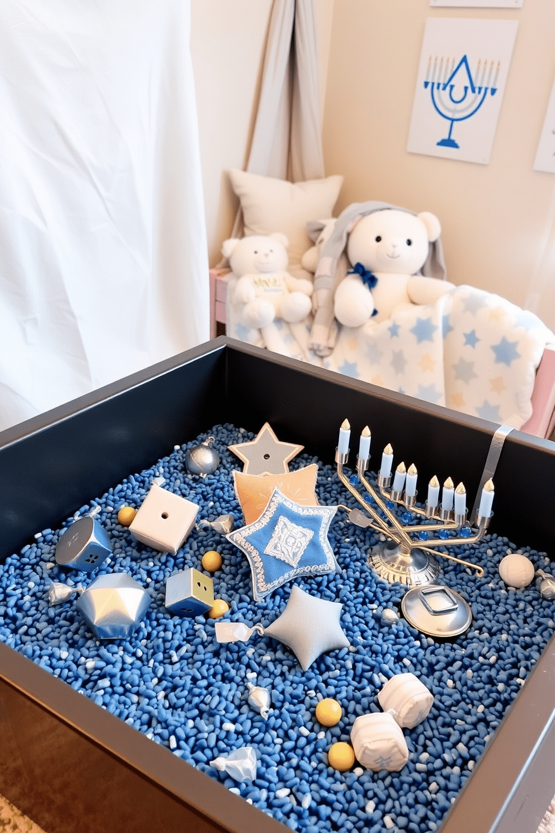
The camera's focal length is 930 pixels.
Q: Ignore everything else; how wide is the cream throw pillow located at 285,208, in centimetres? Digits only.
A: 32.1
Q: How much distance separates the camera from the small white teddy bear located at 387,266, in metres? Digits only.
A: 2.624
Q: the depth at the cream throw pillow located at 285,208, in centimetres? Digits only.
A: 283.2
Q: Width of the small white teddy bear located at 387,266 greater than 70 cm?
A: No
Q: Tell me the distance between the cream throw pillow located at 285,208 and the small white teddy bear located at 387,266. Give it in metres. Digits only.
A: 0.413
